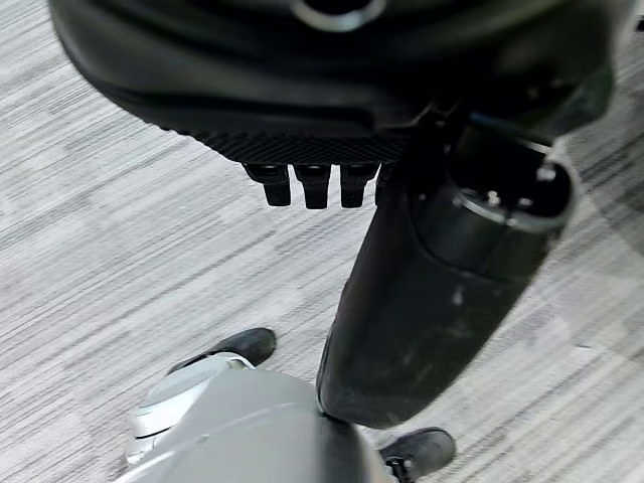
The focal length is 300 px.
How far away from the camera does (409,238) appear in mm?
56

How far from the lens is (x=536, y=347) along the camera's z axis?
596 mm

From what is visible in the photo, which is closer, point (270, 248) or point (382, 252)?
point (382, 252)

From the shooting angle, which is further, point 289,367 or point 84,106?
point 84,106

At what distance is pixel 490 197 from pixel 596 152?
87.4 cm

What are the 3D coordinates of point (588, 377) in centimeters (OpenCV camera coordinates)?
(47.8, 24.0, 58.4)

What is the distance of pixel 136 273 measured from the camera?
2.047 feet

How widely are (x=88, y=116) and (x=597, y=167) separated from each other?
3.795 feet

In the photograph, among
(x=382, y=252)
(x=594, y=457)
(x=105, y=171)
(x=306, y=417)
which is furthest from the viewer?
(x=105, y=171)

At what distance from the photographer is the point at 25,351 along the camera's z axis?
23.21 inches

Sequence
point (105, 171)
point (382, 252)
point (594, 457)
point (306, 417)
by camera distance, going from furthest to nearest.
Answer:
point (105, 171), point (594, 457), point (306, 417), point (382, 252)

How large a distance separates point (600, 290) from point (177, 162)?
0.928 metres

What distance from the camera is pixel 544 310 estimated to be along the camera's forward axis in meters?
0.612

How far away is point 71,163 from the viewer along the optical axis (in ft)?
2.222

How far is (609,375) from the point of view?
58.4 centimetres

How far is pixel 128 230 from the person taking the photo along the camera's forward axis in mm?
643

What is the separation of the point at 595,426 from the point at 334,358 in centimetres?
73.7

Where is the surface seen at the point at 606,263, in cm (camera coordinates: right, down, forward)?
(55.6, 2.2, 63.4)

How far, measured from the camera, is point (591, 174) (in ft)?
2.224

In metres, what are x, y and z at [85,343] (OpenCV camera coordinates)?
(-0.489, 0.177, 0.593)

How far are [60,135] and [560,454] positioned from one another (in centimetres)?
121.9

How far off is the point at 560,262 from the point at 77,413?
986mm
